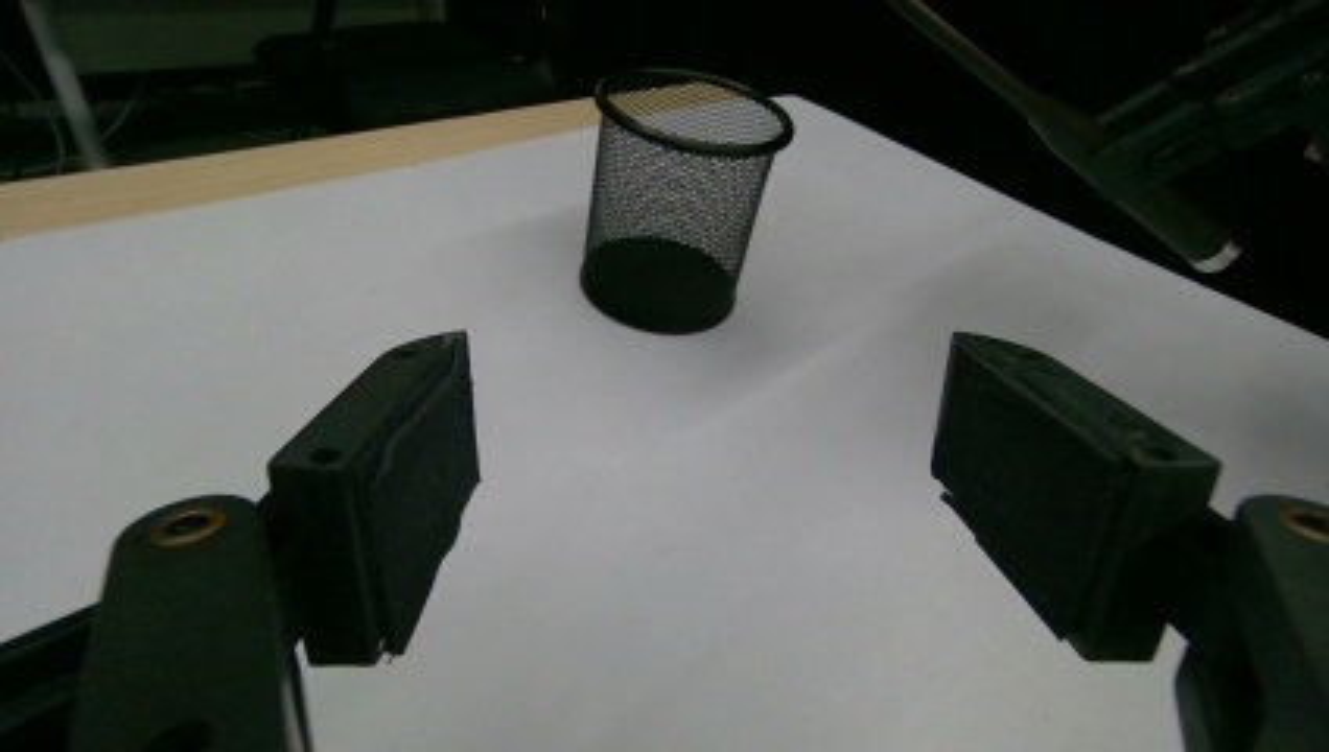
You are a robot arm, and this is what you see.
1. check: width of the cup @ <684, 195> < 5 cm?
no
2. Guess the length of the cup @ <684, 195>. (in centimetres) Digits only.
13.0
